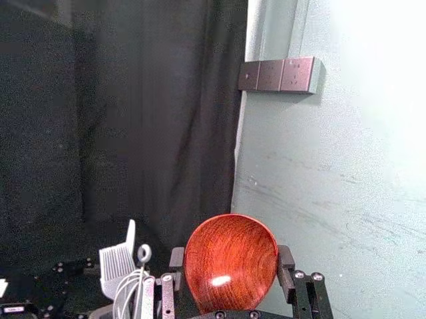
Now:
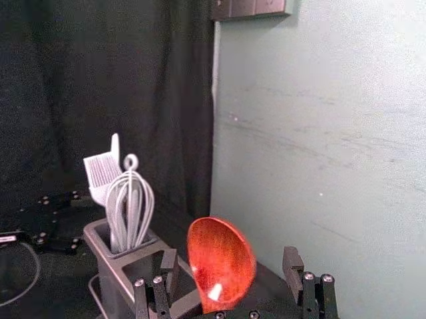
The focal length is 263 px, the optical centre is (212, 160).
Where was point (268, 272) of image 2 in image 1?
out of view
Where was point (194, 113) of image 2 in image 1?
[215, 174]
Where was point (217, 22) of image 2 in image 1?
[244, 91]
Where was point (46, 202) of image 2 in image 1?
[60, 269]
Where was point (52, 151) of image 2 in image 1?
[76, 201]
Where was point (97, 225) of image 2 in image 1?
[103, 314]
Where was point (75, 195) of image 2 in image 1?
[89, 263]
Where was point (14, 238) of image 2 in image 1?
[22, 309]
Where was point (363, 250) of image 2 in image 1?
out of view
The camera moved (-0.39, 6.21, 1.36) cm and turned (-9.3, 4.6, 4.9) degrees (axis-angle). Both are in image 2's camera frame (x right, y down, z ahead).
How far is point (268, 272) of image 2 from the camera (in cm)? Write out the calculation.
Match in image 1: out of view, so can't triangulate
Depth ≈ 48.2 cm
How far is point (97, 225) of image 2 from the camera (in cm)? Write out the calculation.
Match in image 1: (103, 314)
Lens distortion: small
With the camera's turn undone = (103, 314) rotated by (9.3, -4.6, -4.9) degrees = (99, 274)
Shift in y = 274 - 225 = 49 px
Pixels from centre = 274 - 160 = 114 px
Depth = (focal length * move down - pixels from centre * move ahead) / shift = (263 * 6.21 - 114 * 1.36) / 49 = (1633.23 - 155.04) / 49 = 1478.19 / 49 = 30.2 cm
